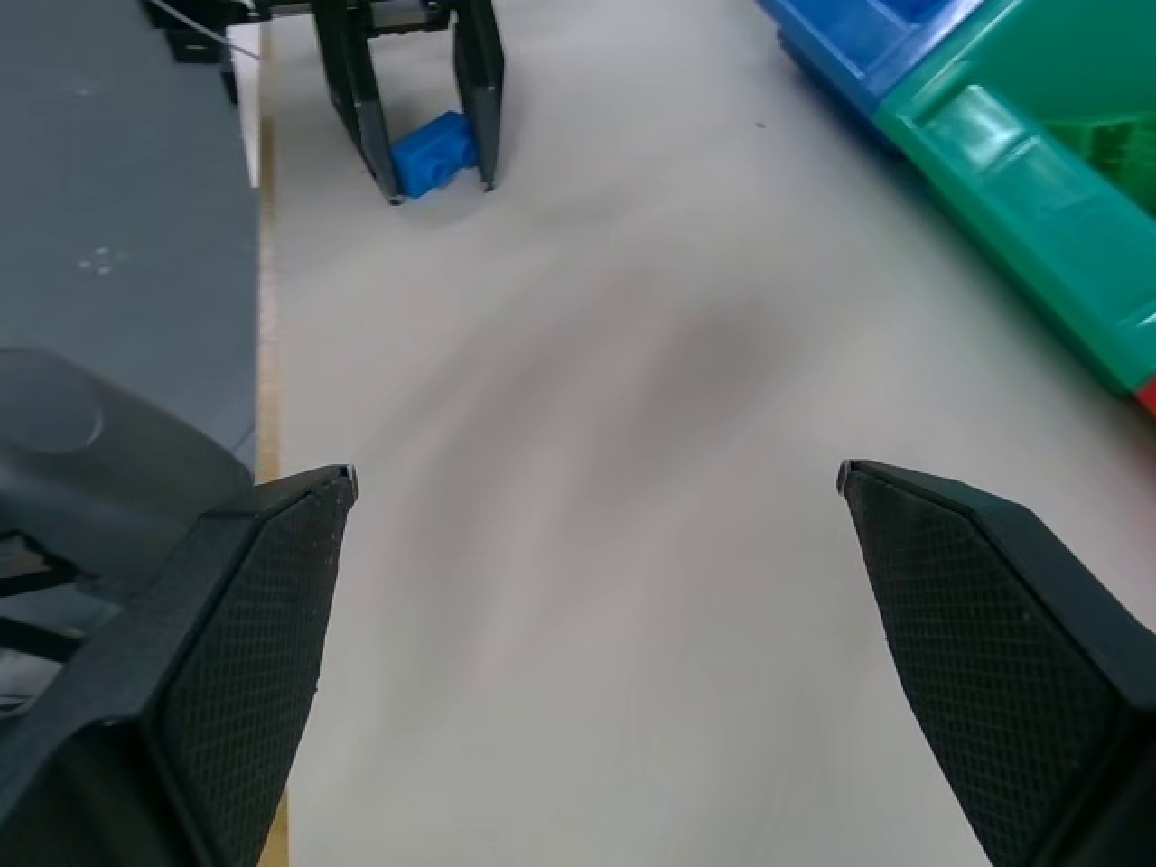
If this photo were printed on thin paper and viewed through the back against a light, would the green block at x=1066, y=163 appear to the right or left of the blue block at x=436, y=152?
left
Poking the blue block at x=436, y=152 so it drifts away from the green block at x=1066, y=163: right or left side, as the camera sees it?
right
